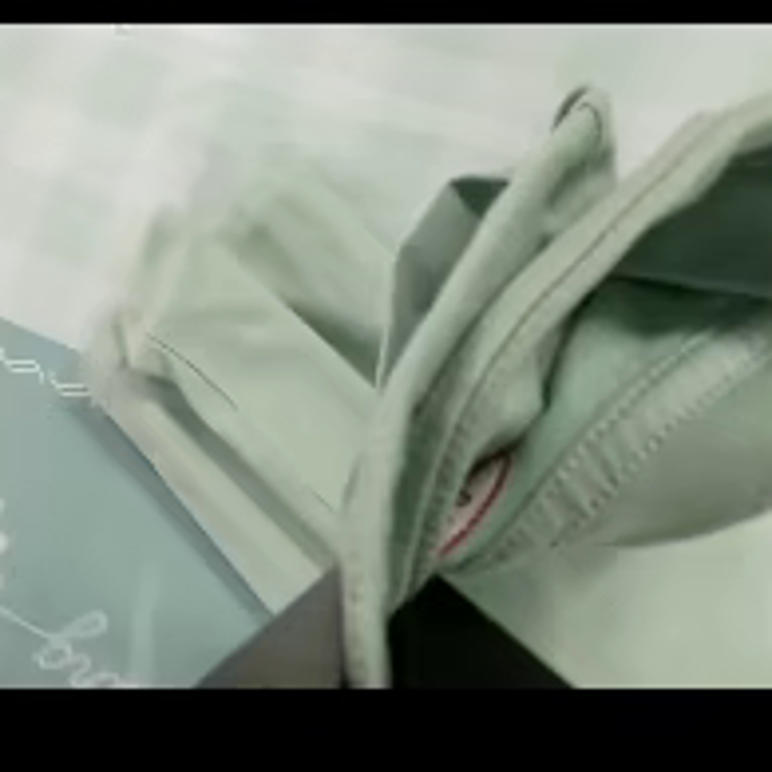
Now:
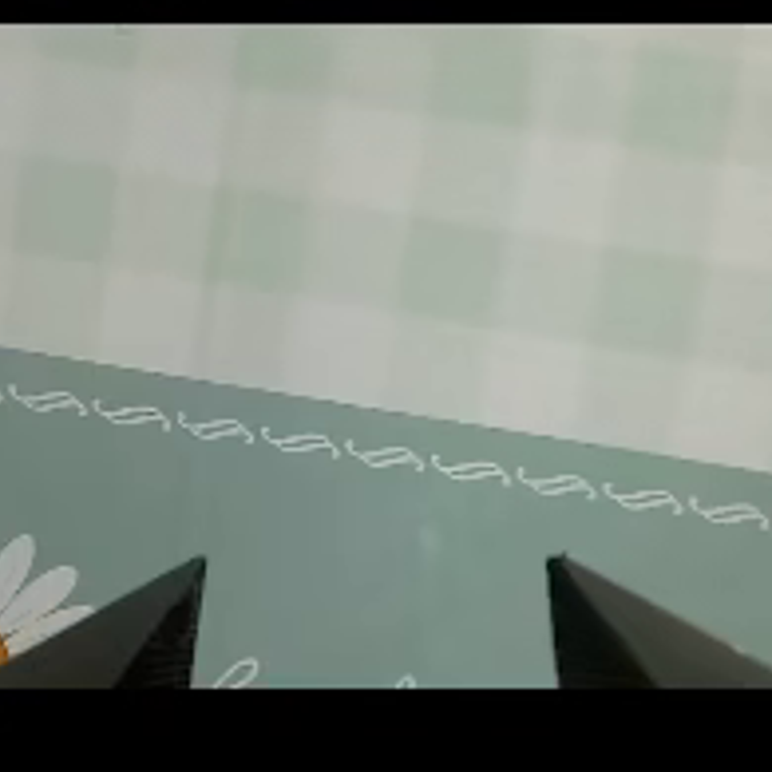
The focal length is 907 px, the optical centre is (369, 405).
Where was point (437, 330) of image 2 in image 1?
out of view
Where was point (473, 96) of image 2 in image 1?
out of view
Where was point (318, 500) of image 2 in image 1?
out of view
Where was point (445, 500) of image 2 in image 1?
out of view
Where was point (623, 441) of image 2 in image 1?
out of view
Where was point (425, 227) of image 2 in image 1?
out of view
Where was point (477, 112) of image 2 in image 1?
out of view
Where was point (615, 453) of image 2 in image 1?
out of view
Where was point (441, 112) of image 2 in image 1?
out of view
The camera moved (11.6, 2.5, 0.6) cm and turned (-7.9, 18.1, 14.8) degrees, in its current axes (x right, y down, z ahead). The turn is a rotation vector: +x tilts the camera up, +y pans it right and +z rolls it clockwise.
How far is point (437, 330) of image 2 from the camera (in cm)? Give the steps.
Same point in image 1: out of view, so can't triangulate
Estimated depth: about 37.5 cm
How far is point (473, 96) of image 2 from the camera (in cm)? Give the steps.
Same point in image 1: out of view, so can't triangulate
Estimated depth: about 36.9 cm
